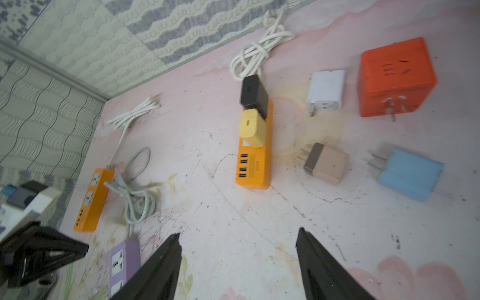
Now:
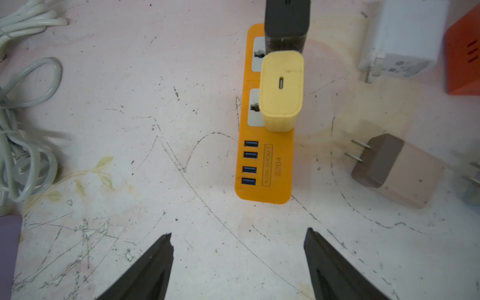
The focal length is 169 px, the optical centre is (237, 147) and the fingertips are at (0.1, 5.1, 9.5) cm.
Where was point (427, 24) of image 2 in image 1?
[333, 83]
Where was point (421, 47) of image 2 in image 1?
[331, 95]
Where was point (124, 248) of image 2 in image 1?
[179, 226]
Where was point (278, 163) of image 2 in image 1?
[257, 164]
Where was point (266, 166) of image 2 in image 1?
[252, 166]
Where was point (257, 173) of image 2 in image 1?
[247, 171]
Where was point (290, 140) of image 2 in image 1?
[264, 151]
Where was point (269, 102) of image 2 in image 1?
[242, 131]
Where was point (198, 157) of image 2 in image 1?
[220, 169]
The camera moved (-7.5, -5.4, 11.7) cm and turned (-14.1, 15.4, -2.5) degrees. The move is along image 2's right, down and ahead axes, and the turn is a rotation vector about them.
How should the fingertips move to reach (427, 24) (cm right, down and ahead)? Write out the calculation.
In image 1: (333, 83)
Lens distortion: small
Corrected for the turn = (333, 83) rotated by (14.1, -15.4, 2.5) degrees = (291, 44)
Disparity in x = 291 - 427 = -136 px
Pixels from centre = 291 - 237 = 54 px
Depth = (focal length * move right - pixels from centre * move ahead) / disparity = (169 * (-7.5) - 54 * 11.7) / (-136) = (-1267.5 - 631.8) / (-136) = -1899.3 / (-136) = 14.0 cm
Right of the camera: about 15.9 cm
Down from the camera: about -9.5 cm
From the fingertips = (right, down, depth) - fingertips = (15.9, -9.5, 14.0) - (0.1, 5.1, 9.5) = (15.8, -14.6, 4.5) cm
Is that point where the fingertips would close? no
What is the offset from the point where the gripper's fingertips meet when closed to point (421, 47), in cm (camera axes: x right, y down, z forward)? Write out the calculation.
In image 1: (331, 95)
Lens distortion: small
Corrected for the turn = (331, 95) rotated by (14.1, -15.4, 2.5) degrees = (287, 57)
Disparity in x = 287 - 421 = -134 px
Pixels from centre = 287 - 237 = 50 px
Depth = (focal length * move right - pixels from centre * move ahead) / disparity = (169 * (-7.5) - 50 * 11.7) / (-134) = (-1267.5 - 585) / (-134) = -1852.5 / (-134) = 13.8 cm
Right of the camera: about 15.2 cm
Down from the camera: about -7.6 cm
From the fingertips = (right, down, depth) - fingertips = (15.2, -7.6, 13.8) - (0.1, 5.1, 9.5) = (15.1, -12.7, 4.3) cm
Is that point where the fingertips would close? no
